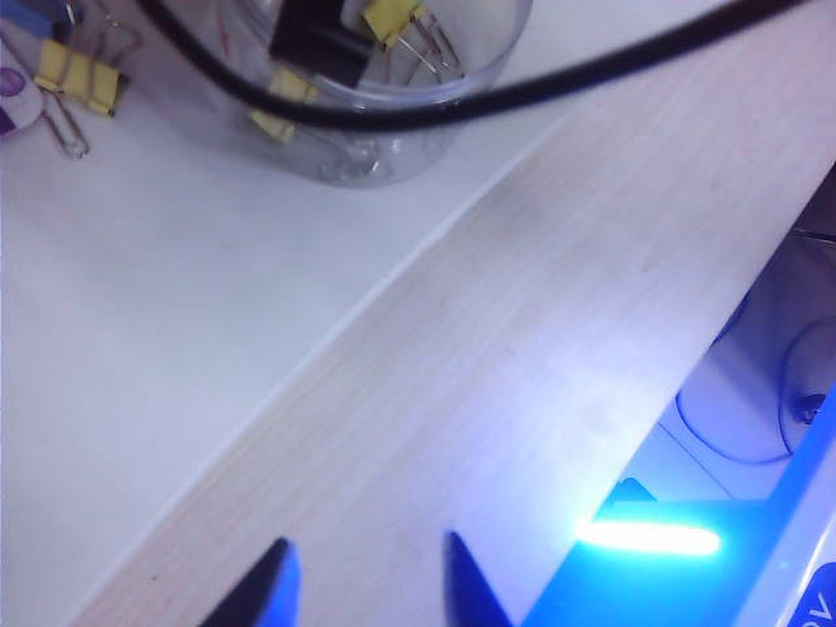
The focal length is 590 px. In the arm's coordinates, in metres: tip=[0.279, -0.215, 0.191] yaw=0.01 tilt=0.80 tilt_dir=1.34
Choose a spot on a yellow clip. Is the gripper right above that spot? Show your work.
Yellow clip: at (68, 72)
Where the gripper would land: (308, 500)
Error right in the image ≈ -0.096 m
Error up in the image ≈ 0.141 m
Image right, in the arm's axes = (cos(yaw), sin(yaw)) = (cos(0.01), sin(0.01)) = (1.000, 0.010)
Image up, in the arm's axes = (-sin(yaw), cos(yaw)) = (-0.010, 1.000)
Move = error right * image right + error up * image up = -0.096 * (1.000, 0.010) + 0.141 * (-0.010, 1.000) = (-0.097, 0.140) m
New position = tip + move = (0.279, -0.215) + (-0.097, 0.140) = (0.182, -0.075) m
Length of the move = sqrt((-0.097)^2 + 0.140^2) = 0.170 m
Lined up (within 0.02 m)? 0.170 >= 0.02, so no
